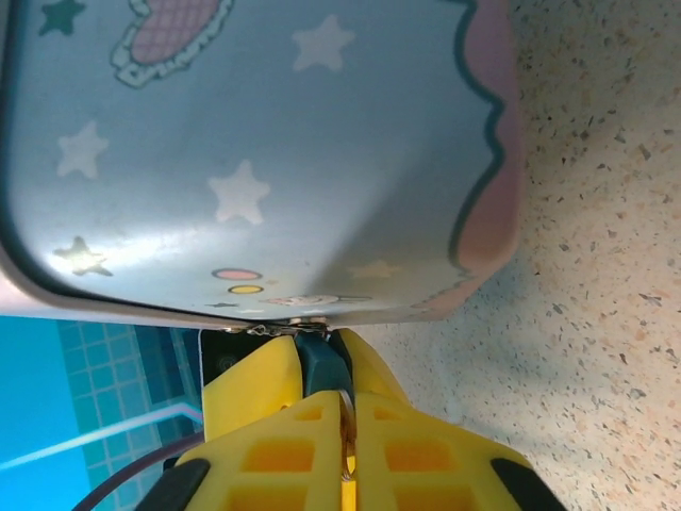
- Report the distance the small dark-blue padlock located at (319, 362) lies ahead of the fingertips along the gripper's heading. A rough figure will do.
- Around 1 cm to go.
